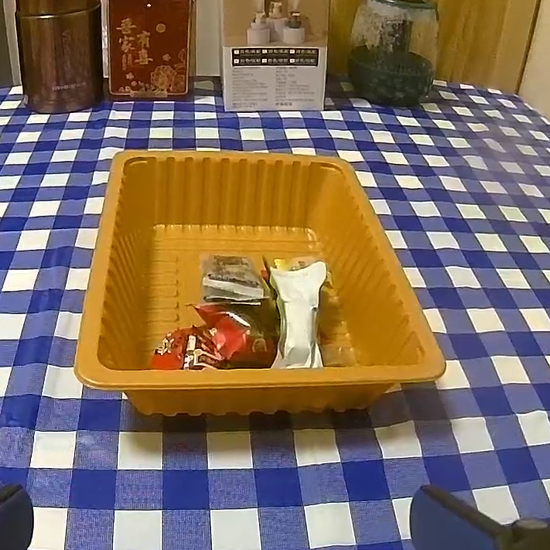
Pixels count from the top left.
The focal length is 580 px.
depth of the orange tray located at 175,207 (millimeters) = 514
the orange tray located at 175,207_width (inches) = 8.5
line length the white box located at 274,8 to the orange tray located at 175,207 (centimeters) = 32.2
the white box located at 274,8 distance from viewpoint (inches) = 24.2
